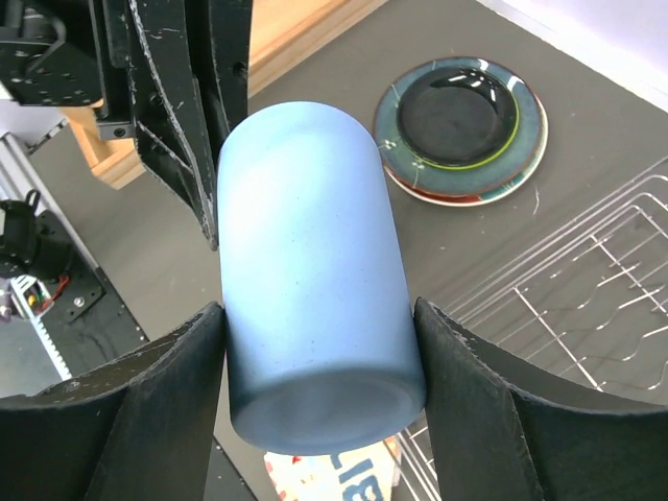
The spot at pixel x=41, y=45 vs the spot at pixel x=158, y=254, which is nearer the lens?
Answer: the spot at pixel x=41, y=45
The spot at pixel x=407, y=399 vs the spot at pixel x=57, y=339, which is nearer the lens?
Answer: the spot at pixel x=407, y=399
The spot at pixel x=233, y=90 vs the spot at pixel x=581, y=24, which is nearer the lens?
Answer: the spot at pixel x=233, y=90
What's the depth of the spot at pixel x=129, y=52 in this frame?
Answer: roughly 7 inches
